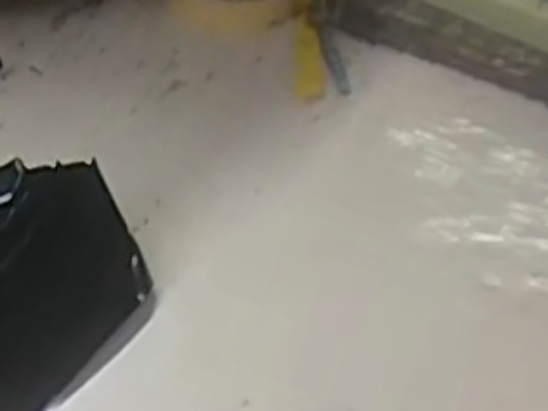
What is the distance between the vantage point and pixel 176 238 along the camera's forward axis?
1.837 ft

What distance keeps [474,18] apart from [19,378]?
1.163 ft

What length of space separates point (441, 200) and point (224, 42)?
171 millimetres

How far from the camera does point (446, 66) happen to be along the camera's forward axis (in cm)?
67.9

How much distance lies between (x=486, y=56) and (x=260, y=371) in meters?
0.27

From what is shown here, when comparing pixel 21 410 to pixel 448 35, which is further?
pixel 448 35

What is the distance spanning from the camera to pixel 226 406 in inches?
19.19

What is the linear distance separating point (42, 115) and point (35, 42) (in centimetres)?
6.7

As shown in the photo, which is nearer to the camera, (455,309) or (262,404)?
(262,404)

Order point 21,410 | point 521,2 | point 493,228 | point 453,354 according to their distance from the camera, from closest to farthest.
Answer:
point 21,410 < point 453,354 < point 493,228 < point 521,2

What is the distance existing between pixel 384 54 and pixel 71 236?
0.26 m

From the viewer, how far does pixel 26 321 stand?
1.601ft

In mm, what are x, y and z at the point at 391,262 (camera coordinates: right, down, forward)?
(59, 29, 565)

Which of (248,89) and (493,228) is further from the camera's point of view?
(248,89)

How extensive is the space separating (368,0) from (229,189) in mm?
175

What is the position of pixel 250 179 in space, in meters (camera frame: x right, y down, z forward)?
(-0.013, -0.014, 0.598)

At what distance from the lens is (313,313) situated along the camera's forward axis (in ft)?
1.73

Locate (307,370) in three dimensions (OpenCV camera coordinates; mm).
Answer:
(15, 73, 500)

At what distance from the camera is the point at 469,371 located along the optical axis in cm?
52.6

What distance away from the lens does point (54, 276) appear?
502 mm

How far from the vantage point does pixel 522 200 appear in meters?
0.60

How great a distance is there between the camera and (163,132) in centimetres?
61.4

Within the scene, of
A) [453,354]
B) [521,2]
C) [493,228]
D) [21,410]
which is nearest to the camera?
[21,410]
